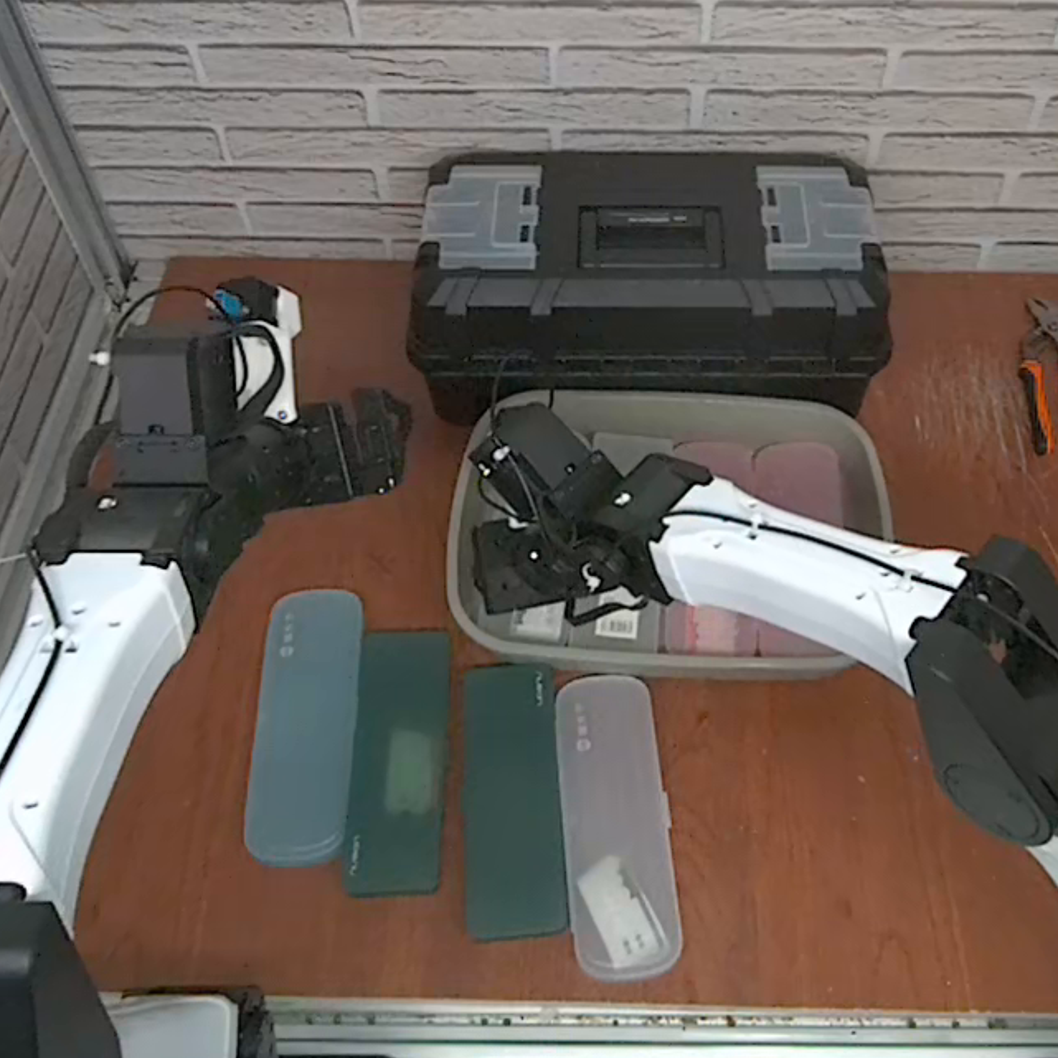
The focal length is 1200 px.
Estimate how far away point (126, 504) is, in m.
0.59
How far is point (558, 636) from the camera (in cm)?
95.0
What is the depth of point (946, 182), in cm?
118.7
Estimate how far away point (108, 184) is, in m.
1.19
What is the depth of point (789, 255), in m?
1.01
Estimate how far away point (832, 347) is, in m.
1.01
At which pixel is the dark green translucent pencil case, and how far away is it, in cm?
(395, 829), 86.3 cm
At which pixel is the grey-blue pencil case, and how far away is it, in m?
(304, 735), 0.906 m
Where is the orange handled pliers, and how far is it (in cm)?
(1055, 332), 118.5 cm
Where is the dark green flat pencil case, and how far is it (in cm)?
(515, 829), 86.5 cm
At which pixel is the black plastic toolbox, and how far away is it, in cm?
(557, 273), 98.7 cm
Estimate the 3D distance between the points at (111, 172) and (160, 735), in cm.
56.3
